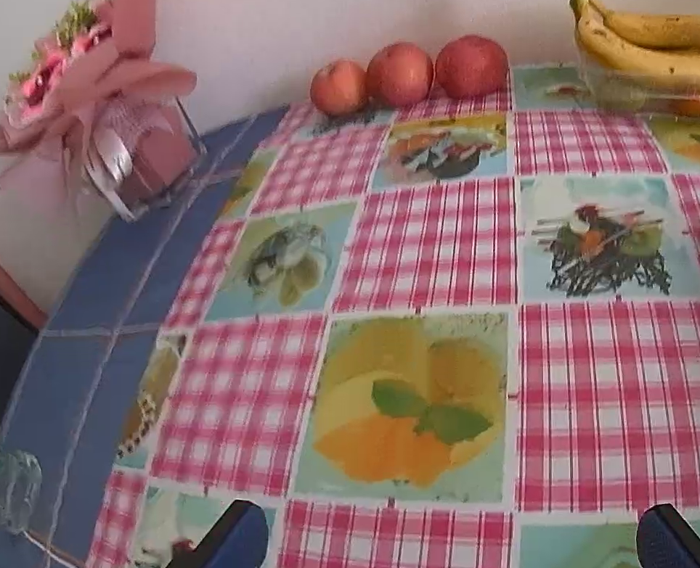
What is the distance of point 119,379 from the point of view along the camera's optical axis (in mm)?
347

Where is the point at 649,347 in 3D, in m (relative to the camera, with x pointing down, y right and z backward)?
(0.028, 0.157, -0.196)

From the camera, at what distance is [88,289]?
0.488 meters

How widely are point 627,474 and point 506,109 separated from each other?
35.8cm

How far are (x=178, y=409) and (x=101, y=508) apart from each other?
102 mm

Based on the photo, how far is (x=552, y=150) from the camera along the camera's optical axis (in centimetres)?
32.5

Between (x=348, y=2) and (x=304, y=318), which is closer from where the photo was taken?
(x=304, y=318)

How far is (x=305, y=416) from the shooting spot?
0.817ft

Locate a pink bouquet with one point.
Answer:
[93, 72]

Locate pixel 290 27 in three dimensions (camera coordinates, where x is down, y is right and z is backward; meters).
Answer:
(-0.338, -0.095, -0.516)

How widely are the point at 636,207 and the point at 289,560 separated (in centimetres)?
31.2

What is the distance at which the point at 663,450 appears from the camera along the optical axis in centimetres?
16.0

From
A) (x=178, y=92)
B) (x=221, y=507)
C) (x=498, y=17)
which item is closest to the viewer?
(x=221, y=507)

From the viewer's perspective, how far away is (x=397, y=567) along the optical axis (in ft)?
0.568

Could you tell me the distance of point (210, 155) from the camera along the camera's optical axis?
1.896 ft

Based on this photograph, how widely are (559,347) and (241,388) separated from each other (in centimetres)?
19.8

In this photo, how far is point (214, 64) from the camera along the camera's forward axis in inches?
22.67

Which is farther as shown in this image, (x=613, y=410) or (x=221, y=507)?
(x=221, y=507)
